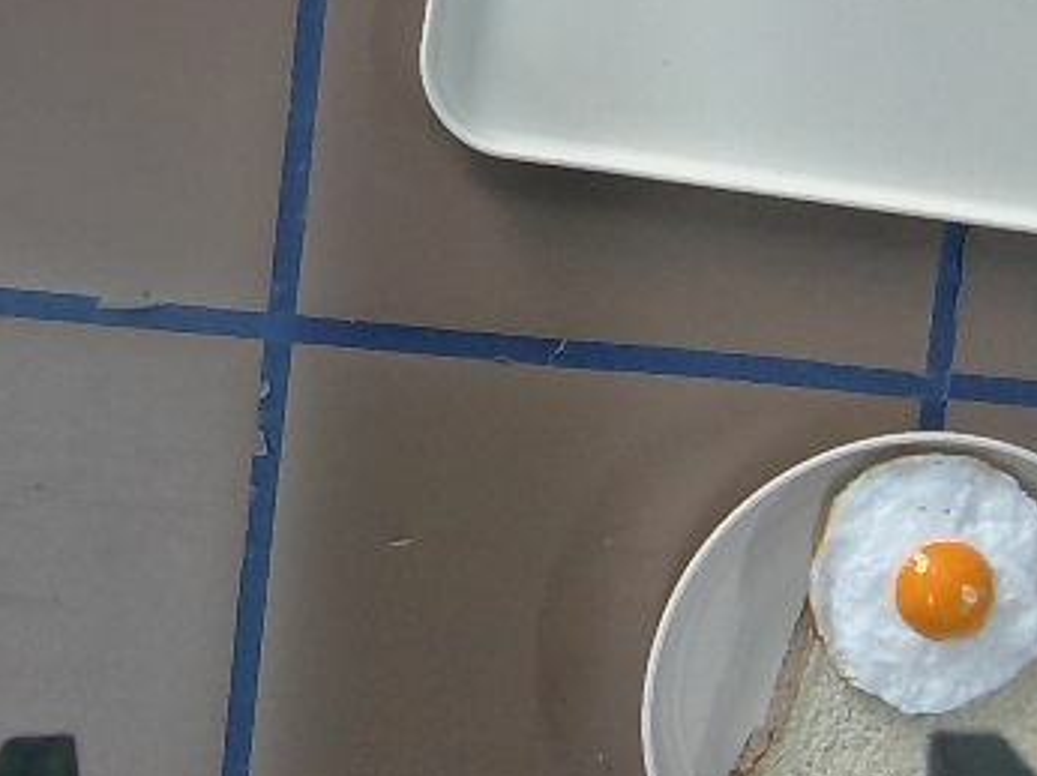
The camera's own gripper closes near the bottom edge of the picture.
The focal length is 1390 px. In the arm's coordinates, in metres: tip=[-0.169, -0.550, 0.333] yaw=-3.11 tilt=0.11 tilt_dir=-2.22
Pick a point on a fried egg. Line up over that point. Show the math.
Fried egg: pixel (936, 573)
Spot straight below the gripper: (359, 410)
Offset right in the image ≈ 0.195 m
Offset up in the image ≈ -0.059 m
Image right, in the arm's axes = (cos(yaw), sin(yaw)) = (cos(-3.11), sin(-3.11)) = (-1.000, -0.032)
Image up, in the arm's axes = (-sin(yaw), cos(yaw)) = (0.032, -1.000)
Move = offset right × image right + offset up × image up = 0.195 × (-1.000, -0.032) + (-0.059) × (0.032, -1.000) = (-0.197, 0.053) m
Target = tip + move = (-0.169, -0.550) + (-0.197, 0.053) = (-0.366, -0.497) m
Distance to move = √((-0.197)² + 0.053²) = 0.204 m
Lined up to begin with (within 0.02 m)? 0.204 ≥ 0.02, so no
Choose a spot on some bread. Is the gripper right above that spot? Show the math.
Bread: pixel (831, 774)
Spot straight below the gripper: (359, 410)
Offset right in the image ≈ 0.164 m
Offset up in the image ≈ -0.134 m
Image right, in the arm's axes = (cos(yaw), sin(yaw)) = (cos(-3.11), sin(-3.11)) = (-1.000, -0.032)
Image up, in the arm's axes = (-sin(yaw), cos(yaw)) = (0.032, -1.000)
Move = offset right × image right + offset up × image up = 0.164 × (-1.000, -0.032) + (-0.134) × (0.032, -1.000) = (-0.168, 0.129) m
Target = tip + move = (-0.169, -0.550) + (-0.168, 0.129) = (-0.337, -0.421) m
Distance to move = √((-0.168)² + 0.129²) = 0.212 m
Lined up (within 0.02 m)? 0.212 ≥ 0.02, so no
